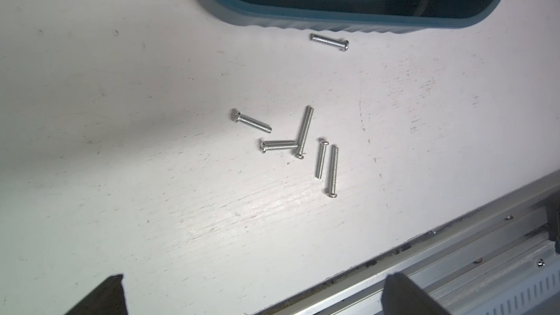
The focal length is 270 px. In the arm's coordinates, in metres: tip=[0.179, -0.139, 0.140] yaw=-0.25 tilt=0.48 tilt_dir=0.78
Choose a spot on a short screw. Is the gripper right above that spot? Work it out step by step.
Short screw: pixel (309, 109)
Spot straight below the gripper: (217, 190)
Gap right in the picture ≈ 0.080 m
Gap up in the picture ≈ 0.062 m
Picture right, in the arm's axes = (cos(yaw), sin(yaw)) = (cos(-0.25), sin(-0.25)) = (0.969, -0.247)
Picture up, in the arm's axes = (-sin(yaw), cos(yaw)) = (0.247, 0.969)
Move = gap right × picture right + gap up × picture up = 0.080 × (0.969, -0.247) + 0.062 × (0.247, 0.969) = (0.093, 0.040) m
Goal = tip + move = (0.179, -0.139) + (0.093, 0.040) = (0.272, -0.099) m
Distance to move = √(0.093² + 0.040²) = 0.101 m
Lined up (within 0.02 m)? 0.101 ≥ 0.02, so no
